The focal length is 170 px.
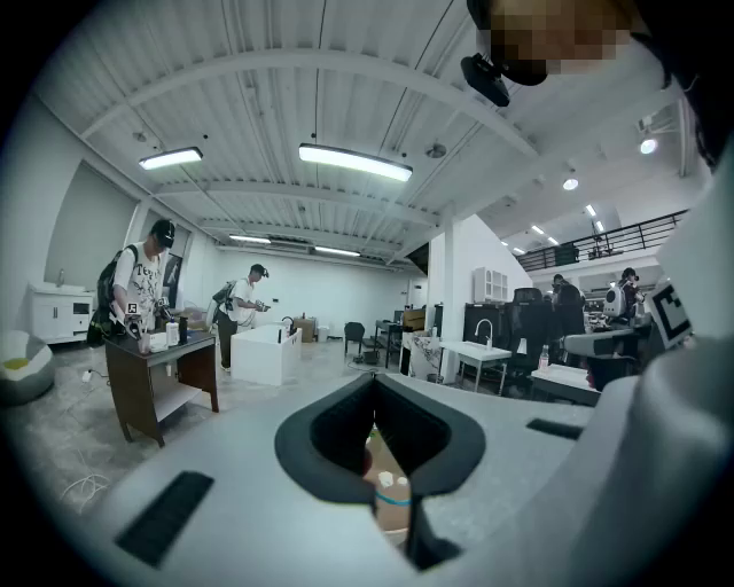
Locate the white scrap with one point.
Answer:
(387, 478)

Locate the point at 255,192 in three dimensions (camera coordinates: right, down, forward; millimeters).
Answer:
(-1738, -1510, 2137)

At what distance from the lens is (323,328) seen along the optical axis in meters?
4.859

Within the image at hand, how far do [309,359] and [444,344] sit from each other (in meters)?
2.469

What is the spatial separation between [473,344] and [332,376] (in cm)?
206.8

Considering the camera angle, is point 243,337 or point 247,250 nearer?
point 243,337

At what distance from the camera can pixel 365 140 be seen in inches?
59.28

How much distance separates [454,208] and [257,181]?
308.7cm

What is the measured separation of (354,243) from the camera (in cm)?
417.6

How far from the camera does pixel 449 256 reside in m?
2.407

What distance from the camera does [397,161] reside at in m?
1.778

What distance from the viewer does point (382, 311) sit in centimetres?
545.5

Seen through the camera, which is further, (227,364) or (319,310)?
(319,310)

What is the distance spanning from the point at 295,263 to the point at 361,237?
2.271 meters

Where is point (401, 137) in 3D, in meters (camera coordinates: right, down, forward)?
(0.334, -1.591, 1.417)

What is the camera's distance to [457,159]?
1.592 m

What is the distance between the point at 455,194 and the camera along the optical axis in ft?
7.293
